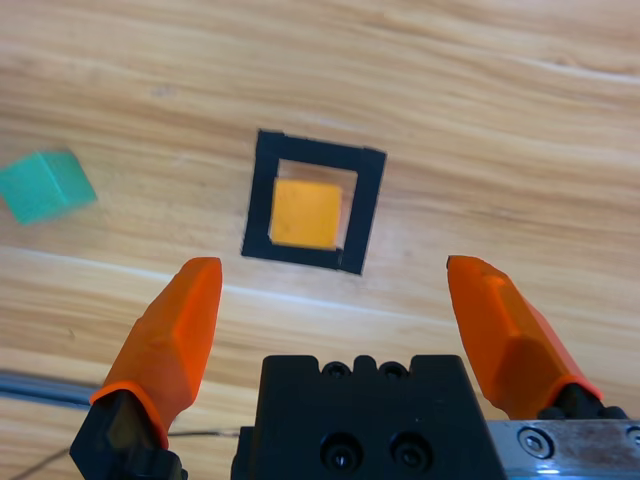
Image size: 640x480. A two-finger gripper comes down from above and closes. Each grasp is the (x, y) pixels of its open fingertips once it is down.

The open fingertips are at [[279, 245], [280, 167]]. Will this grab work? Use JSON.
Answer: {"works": true}

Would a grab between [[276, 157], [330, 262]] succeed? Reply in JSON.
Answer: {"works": true}

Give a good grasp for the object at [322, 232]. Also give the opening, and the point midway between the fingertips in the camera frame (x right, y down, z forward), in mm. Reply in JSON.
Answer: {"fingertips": [[262, 207], [352, 212]], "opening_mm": 62, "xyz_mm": [-9, -26, 268]}

